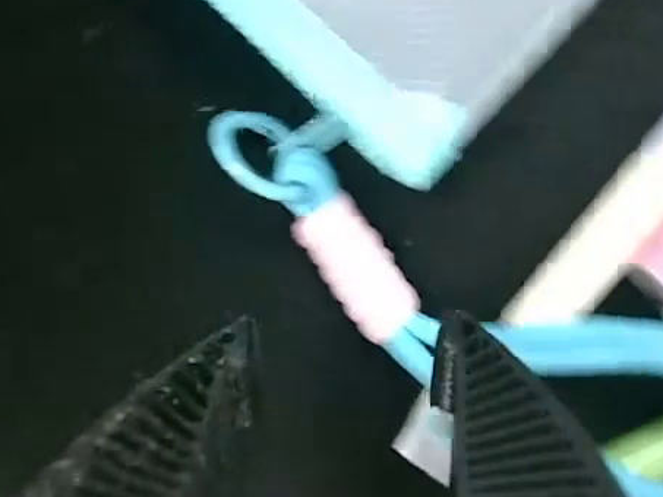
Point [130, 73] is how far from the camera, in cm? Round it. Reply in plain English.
The camera sees point [130, 73] at a depth of 15 cm.
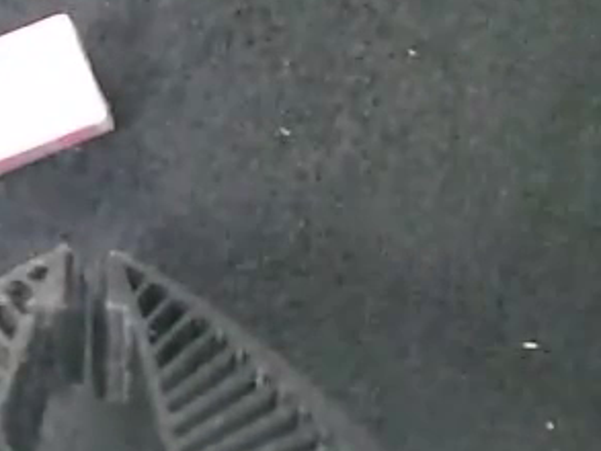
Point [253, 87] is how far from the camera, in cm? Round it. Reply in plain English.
The camera sees point [253, 87] at a depth of 17 cm.
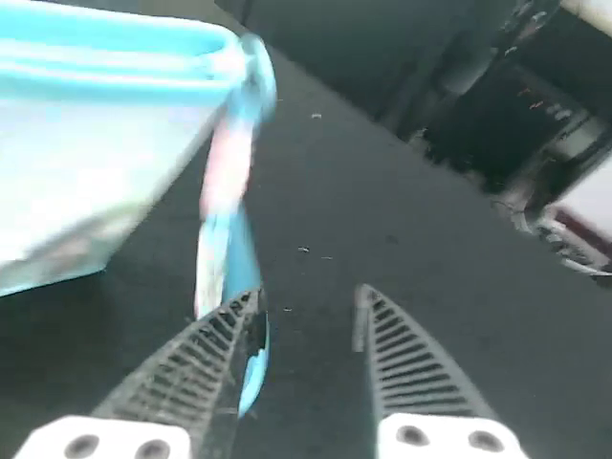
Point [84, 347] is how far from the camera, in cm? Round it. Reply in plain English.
The camera sees point [84, 347] at a depth of 27 cm.
